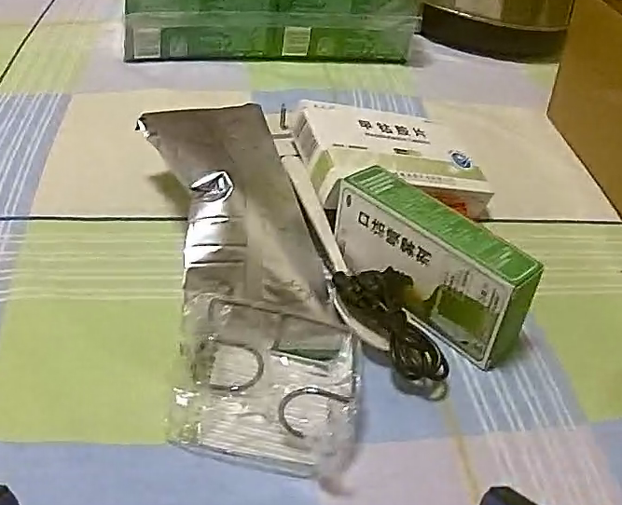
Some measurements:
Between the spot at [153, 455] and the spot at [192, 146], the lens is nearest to the spot at [153, 455].
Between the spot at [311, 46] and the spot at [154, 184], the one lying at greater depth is the spot at [311, 46].
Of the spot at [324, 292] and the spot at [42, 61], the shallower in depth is the spot at [324, 292].
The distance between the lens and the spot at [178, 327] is 0.347 m.
